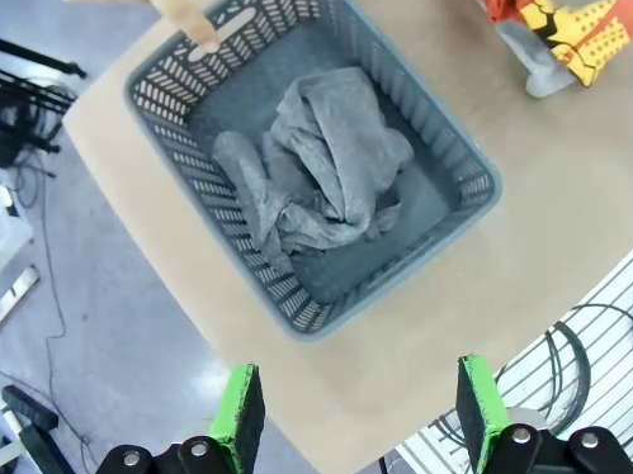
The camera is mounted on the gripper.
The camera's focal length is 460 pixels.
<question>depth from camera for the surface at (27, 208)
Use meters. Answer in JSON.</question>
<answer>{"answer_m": 1.553}</answer>
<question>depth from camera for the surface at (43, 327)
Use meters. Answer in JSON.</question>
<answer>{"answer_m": 1.552}</answer>
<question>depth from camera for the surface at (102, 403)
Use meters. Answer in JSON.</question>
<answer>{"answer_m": 1.527}</answer>
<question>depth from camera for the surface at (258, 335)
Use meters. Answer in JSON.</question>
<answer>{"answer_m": 0.515}</answer>
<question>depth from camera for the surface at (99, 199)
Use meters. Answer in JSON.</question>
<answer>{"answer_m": 1.501}</answer>
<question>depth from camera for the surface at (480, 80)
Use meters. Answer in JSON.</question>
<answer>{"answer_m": 0.477}</answer>
